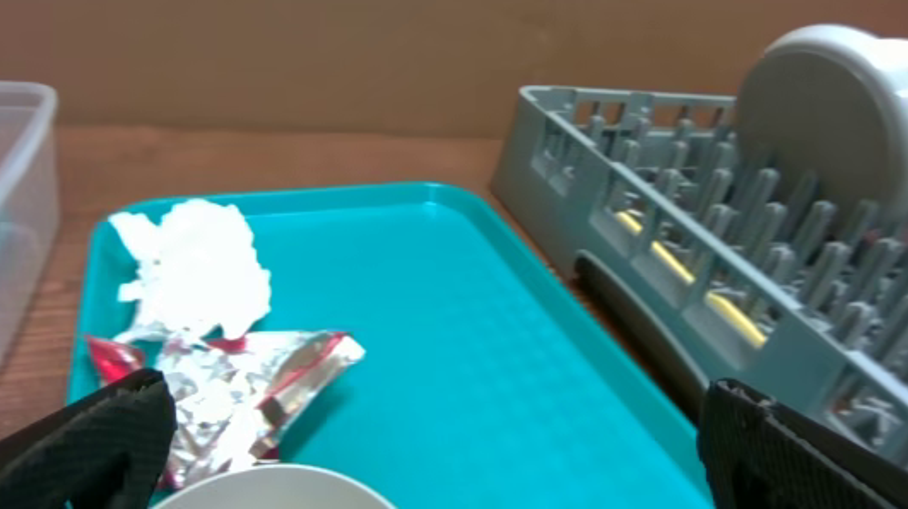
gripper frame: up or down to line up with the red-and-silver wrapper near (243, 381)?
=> down
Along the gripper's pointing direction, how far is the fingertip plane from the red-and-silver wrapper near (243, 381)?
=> 0.129 m
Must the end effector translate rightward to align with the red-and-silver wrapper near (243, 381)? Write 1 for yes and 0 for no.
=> 0
